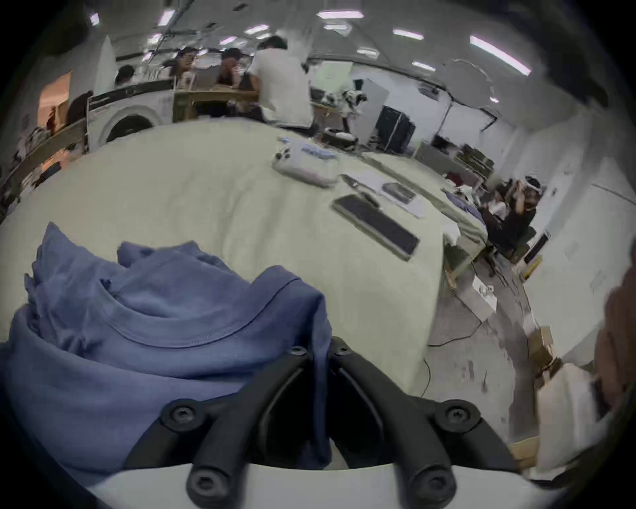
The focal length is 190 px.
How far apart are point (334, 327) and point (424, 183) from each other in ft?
5.079

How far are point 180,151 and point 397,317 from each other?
1.729 feet

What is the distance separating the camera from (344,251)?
0.225 metres

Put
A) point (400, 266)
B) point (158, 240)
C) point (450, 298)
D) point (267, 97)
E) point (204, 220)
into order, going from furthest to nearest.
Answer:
point (450, 298) > point (267, 97) > point (400, 266) > point (204, 220) > point (158, 240)

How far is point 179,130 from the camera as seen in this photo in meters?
0.484

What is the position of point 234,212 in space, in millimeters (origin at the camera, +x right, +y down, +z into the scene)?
(-105, -53, 218)

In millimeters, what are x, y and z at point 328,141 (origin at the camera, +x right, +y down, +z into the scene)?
(208, -2258, 3301)

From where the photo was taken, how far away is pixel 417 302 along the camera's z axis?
200 mm

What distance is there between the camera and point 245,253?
0.179 metres

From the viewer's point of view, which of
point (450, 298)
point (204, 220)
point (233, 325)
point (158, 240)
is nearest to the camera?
point (233, 325)

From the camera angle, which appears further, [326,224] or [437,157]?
[437,157]

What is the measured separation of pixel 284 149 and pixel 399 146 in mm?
6904

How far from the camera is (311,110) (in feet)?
3.753

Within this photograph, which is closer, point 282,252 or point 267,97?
point 282,252

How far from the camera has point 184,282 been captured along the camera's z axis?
12.1cm

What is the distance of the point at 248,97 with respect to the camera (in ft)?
3.280

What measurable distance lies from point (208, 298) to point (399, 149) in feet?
23.699

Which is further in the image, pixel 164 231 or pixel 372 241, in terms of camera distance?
pixel 372 241

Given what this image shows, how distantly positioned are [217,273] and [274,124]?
126.9 cm

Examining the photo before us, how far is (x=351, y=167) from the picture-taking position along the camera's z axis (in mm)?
503

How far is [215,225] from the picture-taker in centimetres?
19.3

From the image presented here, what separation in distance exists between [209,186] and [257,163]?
14.1 centimetres

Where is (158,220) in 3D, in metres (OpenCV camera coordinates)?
(-0.190, -0.041, 0.171)
